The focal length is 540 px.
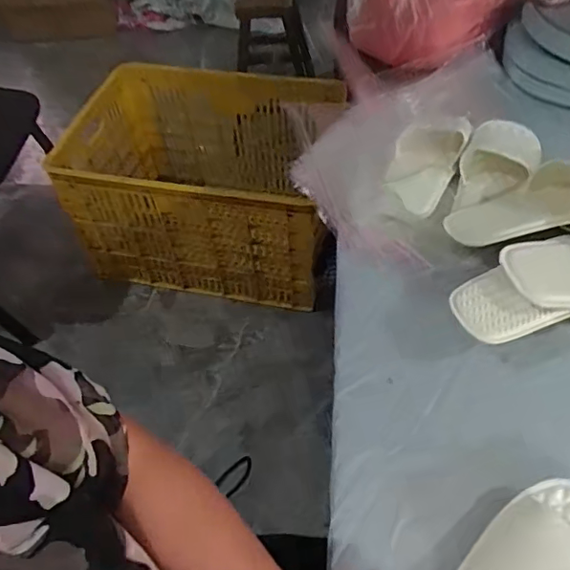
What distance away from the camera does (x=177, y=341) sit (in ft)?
4.610

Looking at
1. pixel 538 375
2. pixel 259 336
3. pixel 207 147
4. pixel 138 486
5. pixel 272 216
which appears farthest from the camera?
pixel 207 147

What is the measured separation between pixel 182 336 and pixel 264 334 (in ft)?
0.722

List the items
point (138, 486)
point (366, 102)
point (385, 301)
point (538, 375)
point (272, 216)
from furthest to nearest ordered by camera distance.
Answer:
point (272, 216), point (366, 102), point (385, 301), point (538, 375), point (138, 486)

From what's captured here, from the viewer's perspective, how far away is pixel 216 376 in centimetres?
131.6

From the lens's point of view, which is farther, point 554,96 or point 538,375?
point 554,96

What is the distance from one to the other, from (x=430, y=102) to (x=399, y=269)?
332 millimetres

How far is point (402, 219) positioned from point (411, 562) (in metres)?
0.392

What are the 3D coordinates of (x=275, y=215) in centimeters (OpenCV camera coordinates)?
(-2.0, -15.3, 119.2)

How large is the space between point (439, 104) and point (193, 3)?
1.772 metres

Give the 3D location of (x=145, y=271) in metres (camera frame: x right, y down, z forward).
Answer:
(-0.378, -0.038, 1.465)

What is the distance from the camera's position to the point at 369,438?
52.3cm

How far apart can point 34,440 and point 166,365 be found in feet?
3.604

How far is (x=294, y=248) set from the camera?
1275 millimetres

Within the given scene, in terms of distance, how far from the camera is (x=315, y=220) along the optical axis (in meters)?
1.167

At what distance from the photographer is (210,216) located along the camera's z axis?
1.248 metres

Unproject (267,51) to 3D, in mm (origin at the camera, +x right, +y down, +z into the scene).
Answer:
(-67, -887, 2043)

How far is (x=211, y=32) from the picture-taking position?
7.678 ft

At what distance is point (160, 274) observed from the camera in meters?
1.468

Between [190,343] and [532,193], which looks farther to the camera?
[190,343]

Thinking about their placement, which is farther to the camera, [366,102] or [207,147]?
[207,147]

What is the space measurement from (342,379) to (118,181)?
0.824 metres

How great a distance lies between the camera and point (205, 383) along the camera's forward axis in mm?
1313
